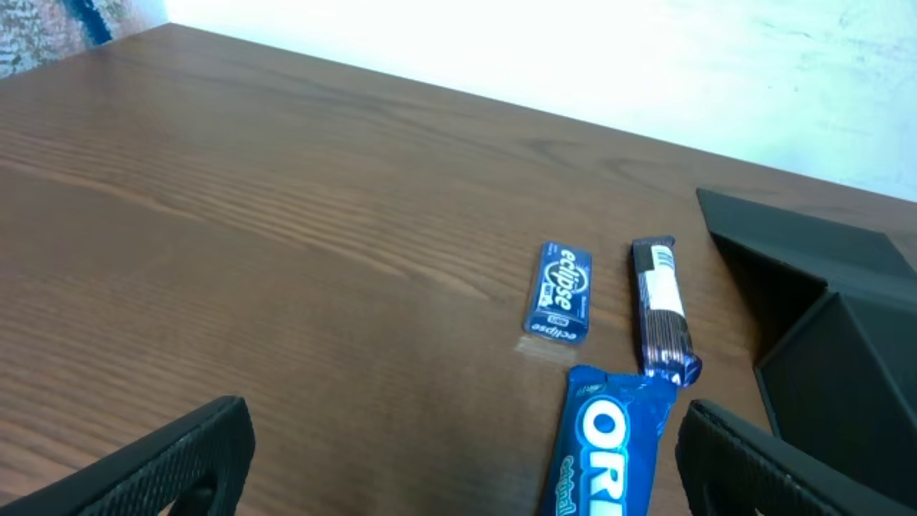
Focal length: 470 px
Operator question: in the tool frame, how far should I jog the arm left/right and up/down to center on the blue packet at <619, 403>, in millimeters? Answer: Right: 80 mm, down: 96 mm
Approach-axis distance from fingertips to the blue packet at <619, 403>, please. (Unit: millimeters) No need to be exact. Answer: Approx. 108 mm
